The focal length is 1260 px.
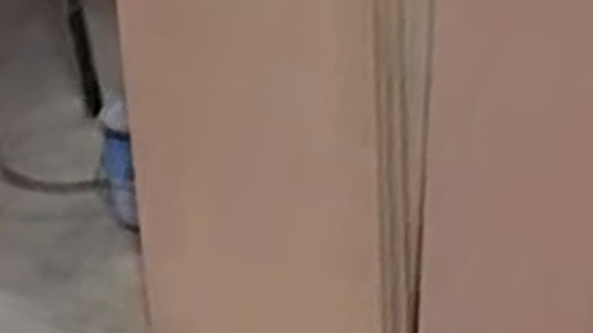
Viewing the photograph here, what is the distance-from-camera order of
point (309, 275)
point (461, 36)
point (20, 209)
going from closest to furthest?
point (461, 36) → point (309, 275) → point (20, 209)

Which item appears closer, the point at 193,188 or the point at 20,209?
the point at 193,188

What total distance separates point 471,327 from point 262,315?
0.30m

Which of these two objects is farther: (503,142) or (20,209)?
(20,209)

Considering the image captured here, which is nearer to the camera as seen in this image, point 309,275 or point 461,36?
point 461,36

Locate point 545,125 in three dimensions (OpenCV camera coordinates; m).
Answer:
(0.303, -0.050, 1.519)

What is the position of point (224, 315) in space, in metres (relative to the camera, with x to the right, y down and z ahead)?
(-0.099, 0.206, 1.759)

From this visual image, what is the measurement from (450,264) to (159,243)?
42.7cm

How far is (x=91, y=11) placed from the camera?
7.683 ft

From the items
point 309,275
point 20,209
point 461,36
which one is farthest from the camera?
point 20,209

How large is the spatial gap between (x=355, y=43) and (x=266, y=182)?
0.23m

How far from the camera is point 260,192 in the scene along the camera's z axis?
67.28 inches

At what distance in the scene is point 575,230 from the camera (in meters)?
1.52

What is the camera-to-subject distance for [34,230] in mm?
2298

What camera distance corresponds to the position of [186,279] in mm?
1774

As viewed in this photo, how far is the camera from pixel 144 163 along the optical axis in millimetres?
1785

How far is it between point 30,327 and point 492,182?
777mm

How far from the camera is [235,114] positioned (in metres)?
1.70

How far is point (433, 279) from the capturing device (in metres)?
1.65

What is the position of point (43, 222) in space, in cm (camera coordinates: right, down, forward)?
(-45.5, 10.0, 230.8)

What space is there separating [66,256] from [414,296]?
791mm

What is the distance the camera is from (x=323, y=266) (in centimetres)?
171.0

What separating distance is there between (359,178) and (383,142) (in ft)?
0.20
